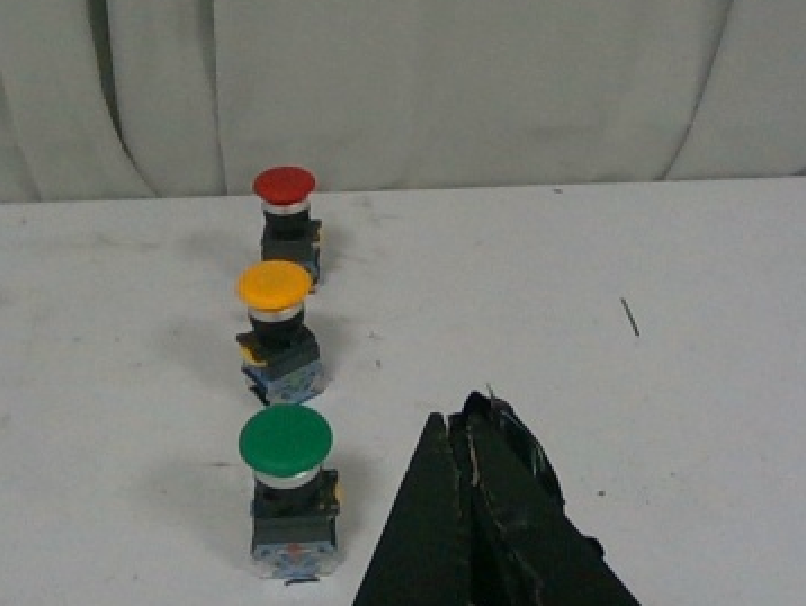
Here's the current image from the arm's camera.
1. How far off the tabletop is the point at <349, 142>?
0.047 m
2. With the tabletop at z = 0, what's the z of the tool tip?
0.272 m
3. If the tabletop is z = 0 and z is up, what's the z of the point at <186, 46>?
0.130 m
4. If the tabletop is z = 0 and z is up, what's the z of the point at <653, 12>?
0.141 m
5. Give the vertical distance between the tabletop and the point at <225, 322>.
0.000 m
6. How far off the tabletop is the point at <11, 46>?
0.137 m
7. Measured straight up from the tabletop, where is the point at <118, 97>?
0.094 m
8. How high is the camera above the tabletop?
0.345 m
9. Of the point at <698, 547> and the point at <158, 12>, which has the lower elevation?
the point at <698, 547>
